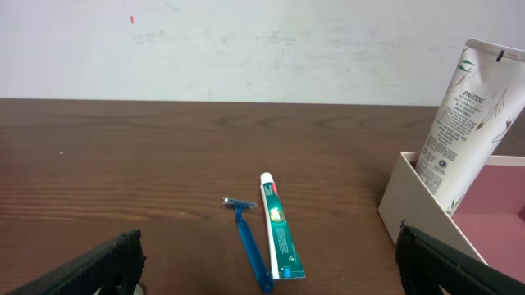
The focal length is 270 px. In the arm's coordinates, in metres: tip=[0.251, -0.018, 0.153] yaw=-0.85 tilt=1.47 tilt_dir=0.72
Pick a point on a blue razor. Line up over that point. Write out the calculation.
Blue razor: pixel (263, 277)
Going straight down, the gripper lands: below the image
Gap right in the image ≈ 0.012 m
Gap up in the image ≈ 0.089 m
Image right, in the arm's axes = (cos(yaw), sin(yaw)) = (cos(-0.85), sin(-0.85)) = (0.660, -0.751)
Image up, in the arm's axes = (-sin(yaw), cos(yaw)) = (0.751, 0.660)
Move = gap right × image right + gap up × image up = 0.012 × (0.660, -0.751) + 0.089 × (0.751, 0.660) = (0.075, 0.050) m
Goal = tip + move = (0.251, -0.018) + (0.075, 0.050) = (0.326, 0.032) m
Length of the move = √(0.075² + 0.050²) = 0.090 m
Lined up before moving (within 0.02 m)? 0.090 ≥ 0.02, so no
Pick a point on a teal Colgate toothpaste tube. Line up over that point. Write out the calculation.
Teal Colgate toothpaste tube: pixel (285, 262)
Going straight down, the gripper lands: below the image
Gap right in the image ≈ 0.032 m
Gap up in the image ≈ 0.102 m
Image right, in the arm's axes = (cos(yaw), sin(yaw)) = (cos(-0.85), sin(-0.85)) = (0.660, -0.751)
Image up, in the arm's axes = (-sin(yaw), cos(yaw)) = (0.751, 0.660)
Move = gap right × image right + gap up × image up = 0.032 × (0.660, -0.751) + 0.102 × (0.751, 0.660) = (0.098, 0.043) m
Goal = tip + move = (0.251, -0.018) + (0.098, 0.043) = (0.349, 0.025) m
Length of the move = √(0.098² + 0.043²) = 0.107 m
Lined up before moving (within 0.02 m)? 0.107 ≥ 0.02, so no
